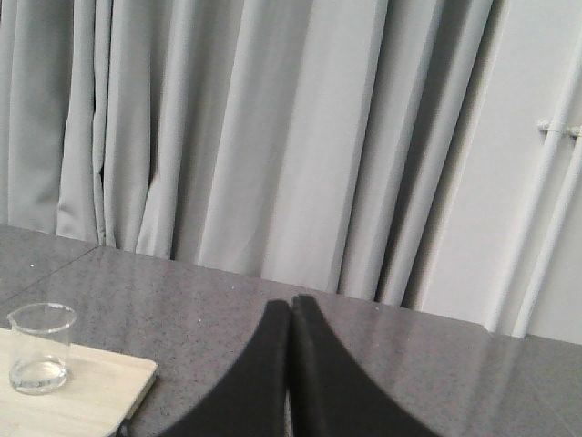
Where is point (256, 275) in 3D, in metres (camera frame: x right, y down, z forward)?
(-0.062, 0.103, 0.801)

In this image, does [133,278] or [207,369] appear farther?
[133,278]

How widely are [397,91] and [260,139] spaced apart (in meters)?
0.234

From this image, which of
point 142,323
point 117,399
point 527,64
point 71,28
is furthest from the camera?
point 71,28

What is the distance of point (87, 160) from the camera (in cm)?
74.0

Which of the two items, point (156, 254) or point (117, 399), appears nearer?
point (117, 399)

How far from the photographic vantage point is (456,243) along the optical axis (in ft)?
2.464

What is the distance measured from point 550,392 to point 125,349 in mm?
537

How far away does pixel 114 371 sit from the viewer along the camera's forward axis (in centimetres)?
42.5

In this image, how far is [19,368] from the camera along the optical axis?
0.374m

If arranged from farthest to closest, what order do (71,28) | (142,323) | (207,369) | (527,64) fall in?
(71,28), (527,64), (142,323), (207,369)

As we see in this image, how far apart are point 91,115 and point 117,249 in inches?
8.86

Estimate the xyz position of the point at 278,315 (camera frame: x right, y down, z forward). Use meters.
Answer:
(-0.003, 0.022, 0.102)

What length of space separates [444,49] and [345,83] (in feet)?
0.548

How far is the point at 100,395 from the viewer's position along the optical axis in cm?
39.1

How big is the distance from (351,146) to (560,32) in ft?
1.154

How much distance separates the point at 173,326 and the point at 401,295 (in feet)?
1.350

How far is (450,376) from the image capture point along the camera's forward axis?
1.912 ft

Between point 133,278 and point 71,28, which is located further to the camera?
point 71,28

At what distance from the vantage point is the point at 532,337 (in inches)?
30.30

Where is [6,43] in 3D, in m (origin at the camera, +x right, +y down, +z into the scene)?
(-0.444, -0.274, 0.700)

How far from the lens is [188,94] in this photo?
721 mm

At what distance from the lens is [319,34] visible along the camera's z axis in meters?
0.710
